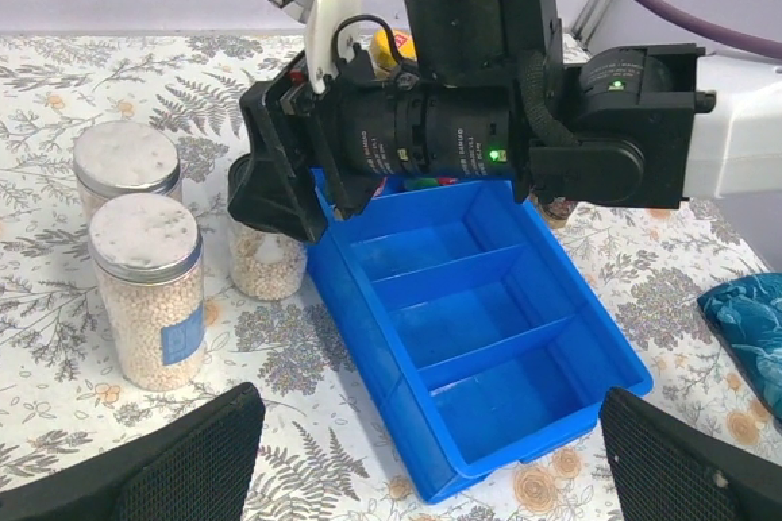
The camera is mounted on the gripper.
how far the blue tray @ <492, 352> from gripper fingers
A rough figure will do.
about 339mm

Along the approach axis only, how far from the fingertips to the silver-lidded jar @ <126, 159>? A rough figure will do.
about 210mm

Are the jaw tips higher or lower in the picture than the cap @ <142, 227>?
lower

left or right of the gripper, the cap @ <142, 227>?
left

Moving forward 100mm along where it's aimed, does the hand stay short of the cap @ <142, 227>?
yes

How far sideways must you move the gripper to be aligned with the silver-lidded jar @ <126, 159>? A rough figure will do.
left: 185mm

